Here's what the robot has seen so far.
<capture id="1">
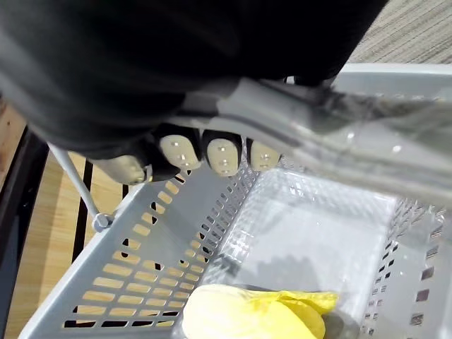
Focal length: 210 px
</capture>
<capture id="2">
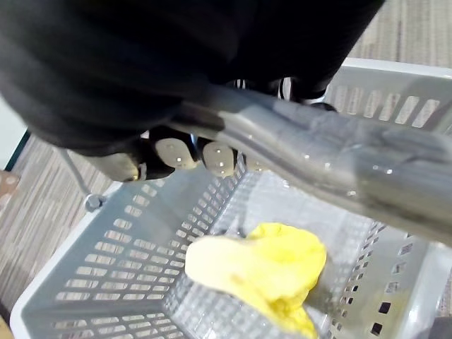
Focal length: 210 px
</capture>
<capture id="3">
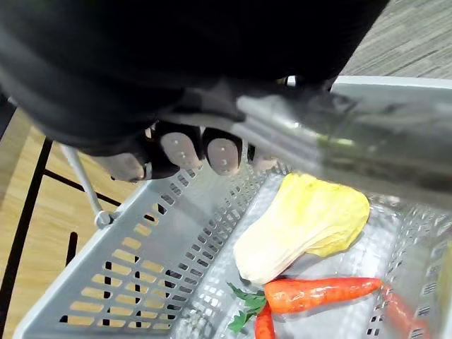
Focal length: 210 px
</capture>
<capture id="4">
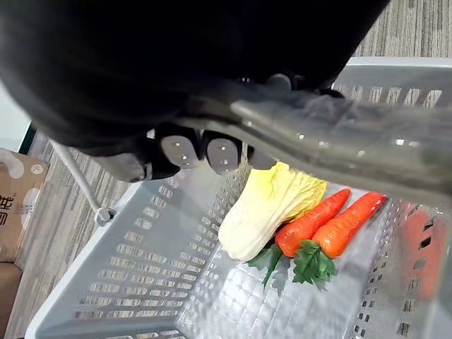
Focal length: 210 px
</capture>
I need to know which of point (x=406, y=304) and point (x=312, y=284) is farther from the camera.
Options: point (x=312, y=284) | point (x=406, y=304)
point (x=312, y=284)
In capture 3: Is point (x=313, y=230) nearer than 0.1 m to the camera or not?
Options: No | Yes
No
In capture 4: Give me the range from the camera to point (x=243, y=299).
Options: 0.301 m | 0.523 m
0.301 m
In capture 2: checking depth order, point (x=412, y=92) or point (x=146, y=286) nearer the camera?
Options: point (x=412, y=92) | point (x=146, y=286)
point (x=412, y=92)
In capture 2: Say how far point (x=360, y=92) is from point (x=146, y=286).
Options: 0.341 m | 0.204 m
0.341 m
